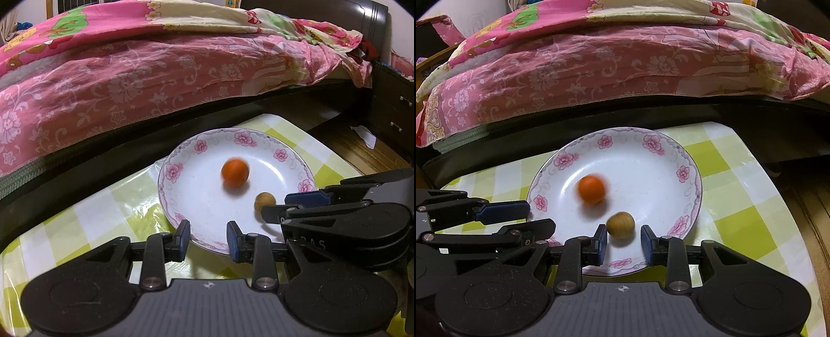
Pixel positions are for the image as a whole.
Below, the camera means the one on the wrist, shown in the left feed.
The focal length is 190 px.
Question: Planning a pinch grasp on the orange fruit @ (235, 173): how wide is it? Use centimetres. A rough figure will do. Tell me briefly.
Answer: Looks like 3 cm.

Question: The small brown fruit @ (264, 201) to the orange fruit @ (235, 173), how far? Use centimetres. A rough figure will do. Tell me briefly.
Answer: Approximately 5 cm.

